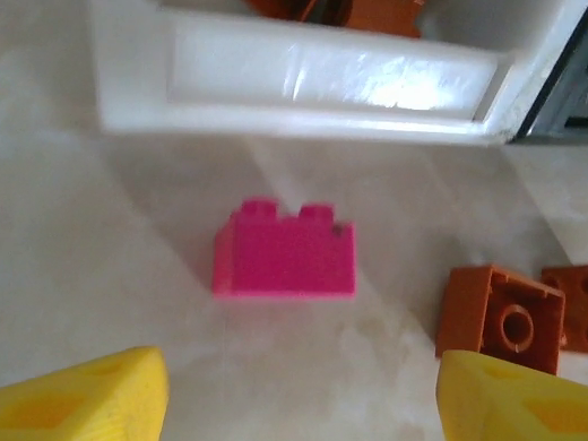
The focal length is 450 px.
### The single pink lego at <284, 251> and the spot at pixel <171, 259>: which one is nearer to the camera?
The single pink lego at <284, 251> is closest.

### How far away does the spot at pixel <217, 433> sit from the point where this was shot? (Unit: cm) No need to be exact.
13 cm or so.

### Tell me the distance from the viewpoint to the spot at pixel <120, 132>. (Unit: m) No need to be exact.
Around 0.13 m.

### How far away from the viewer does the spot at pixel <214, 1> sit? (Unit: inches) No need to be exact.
The depth is 6 in.

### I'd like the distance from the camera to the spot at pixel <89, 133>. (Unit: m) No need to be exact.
Looks like 0.13 m.

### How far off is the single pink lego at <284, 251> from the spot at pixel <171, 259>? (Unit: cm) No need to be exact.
My estimate is 4 cm.

